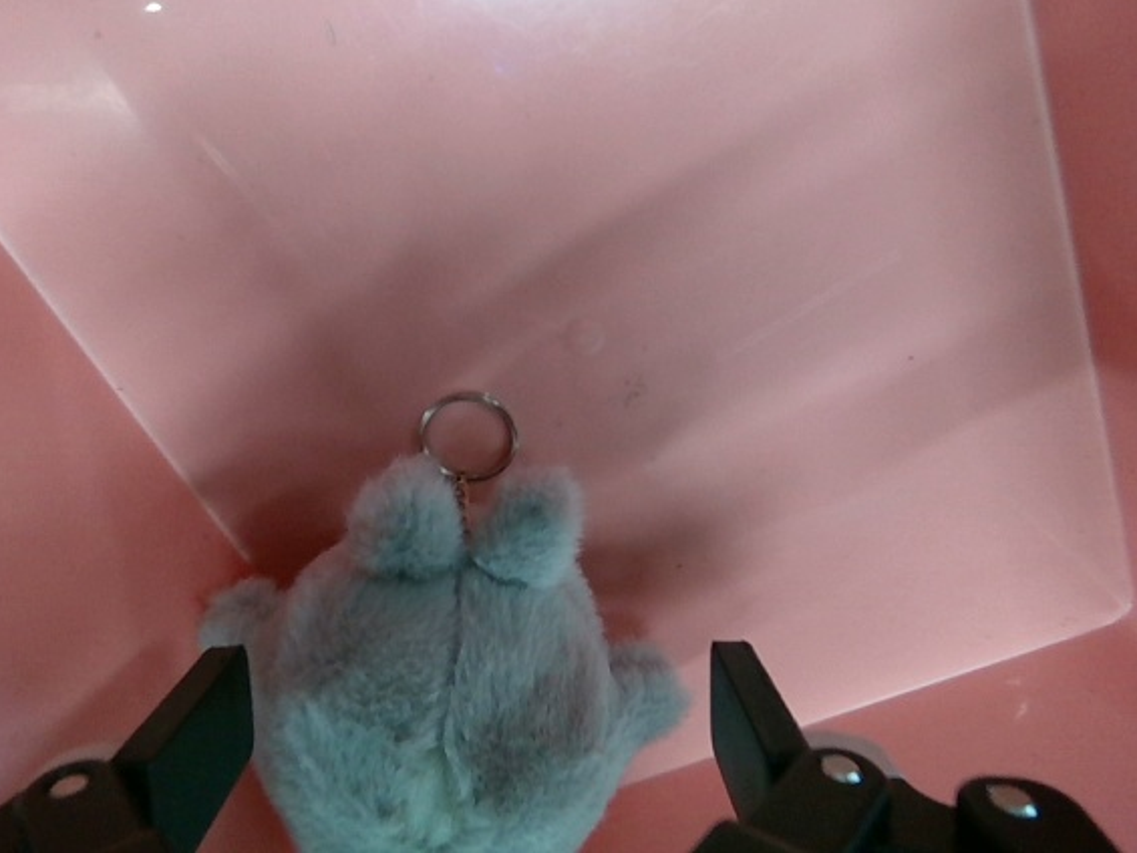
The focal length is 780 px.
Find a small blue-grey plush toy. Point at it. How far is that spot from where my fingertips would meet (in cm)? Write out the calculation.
Where the fingertips would meet: at (480, 656), depth ≈ 16.4 cm
Small blue-grey plush toy: at (449, 707), depth ≈ 15.0 cm
Ahead = object depth − fingertip depth = 15.0 − 16.4 = -1.4 cm
Right of the fingertips ≈ -0.5 cm
Down from the fingertips ≈ 0.5 cm
Total distance = √(ahead² + right² + down²) = √((-1.4)² + (-0.5)² + 0.5²) = 1.6 cm
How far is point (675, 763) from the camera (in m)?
0.249
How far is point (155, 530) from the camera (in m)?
0.190
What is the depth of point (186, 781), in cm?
12.1
